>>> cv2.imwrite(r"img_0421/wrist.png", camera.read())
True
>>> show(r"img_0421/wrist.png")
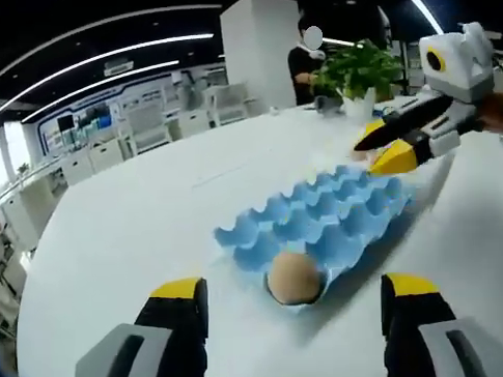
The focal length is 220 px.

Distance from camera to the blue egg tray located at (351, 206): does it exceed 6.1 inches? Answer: yes
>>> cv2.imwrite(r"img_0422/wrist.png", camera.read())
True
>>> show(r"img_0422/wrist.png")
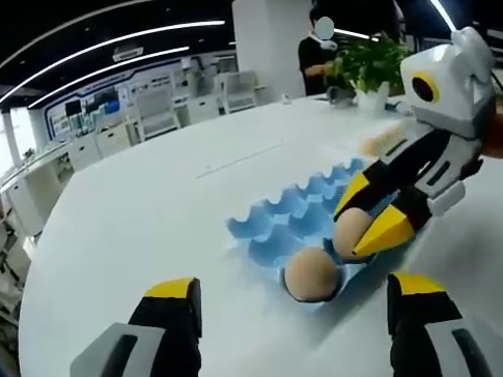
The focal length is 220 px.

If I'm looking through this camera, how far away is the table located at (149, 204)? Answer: Maybe 15.2 inches.
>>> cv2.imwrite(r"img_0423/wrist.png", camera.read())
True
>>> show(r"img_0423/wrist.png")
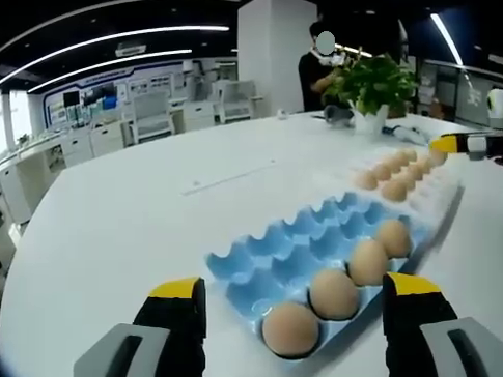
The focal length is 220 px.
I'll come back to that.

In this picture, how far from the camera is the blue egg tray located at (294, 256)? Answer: 8.5 inches, roughly.
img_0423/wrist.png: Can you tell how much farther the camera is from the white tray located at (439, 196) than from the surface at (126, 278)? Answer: Close to 1.6 inches.
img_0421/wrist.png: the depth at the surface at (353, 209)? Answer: 8.8 inches.
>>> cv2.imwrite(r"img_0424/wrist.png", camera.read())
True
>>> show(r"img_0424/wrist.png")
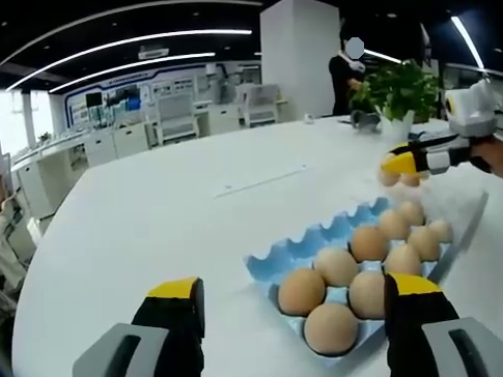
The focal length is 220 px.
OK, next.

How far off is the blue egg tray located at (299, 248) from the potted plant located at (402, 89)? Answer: 28.1 inches
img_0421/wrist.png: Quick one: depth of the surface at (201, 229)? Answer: Around 12.4 inches.
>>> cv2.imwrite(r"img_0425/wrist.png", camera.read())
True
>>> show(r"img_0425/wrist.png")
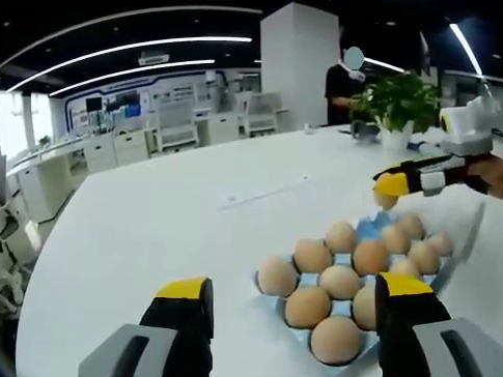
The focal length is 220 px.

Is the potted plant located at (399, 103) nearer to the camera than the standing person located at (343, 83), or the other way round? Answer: The potted plant is the nearer one.
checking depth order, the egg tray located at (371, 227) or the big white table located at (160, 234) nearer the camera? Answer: It's the egg tray.
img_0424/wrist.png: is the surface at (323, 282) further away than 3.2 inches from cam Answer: yes
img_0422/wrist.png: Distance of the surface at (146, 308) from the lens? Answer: Close to 3.1 inches.
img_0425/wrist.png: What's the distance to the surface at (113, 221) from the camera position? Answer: Its depth is about 16.7 inches.
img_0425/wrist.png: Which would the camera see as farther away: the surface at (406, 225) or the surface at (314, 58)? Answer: It's the surface at (314, 58).
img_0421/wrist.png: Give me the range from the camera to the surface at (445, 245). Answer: Estimated at 6.6 inches.
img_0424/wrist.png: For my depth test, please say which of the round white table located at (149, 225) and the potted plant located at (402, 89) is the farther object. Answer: The potted plant is further away.
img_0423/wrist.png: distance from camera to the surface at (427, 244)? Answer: About 8.7 inches from the camera.
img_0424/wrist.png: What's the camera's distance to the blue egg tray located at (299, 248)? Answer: It's about 9.7 inches away.
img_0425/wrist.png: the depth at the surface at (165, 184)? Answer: The depth is 23.5 inches.
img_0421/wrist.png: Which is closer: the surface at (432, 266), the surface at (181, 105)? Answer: Going with the surface at (432, 266).
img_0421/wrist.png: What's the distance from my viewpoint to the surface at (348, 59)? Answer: Looks like 26.8 inches.
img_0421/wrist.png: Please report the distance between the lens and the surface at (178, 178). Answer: Close to 21.0 inches.
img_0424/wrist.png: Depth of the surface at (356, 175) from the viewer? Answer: Maybe 18.2 inches.
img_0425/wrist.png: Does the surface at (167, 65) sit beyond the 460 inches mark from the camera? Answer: no
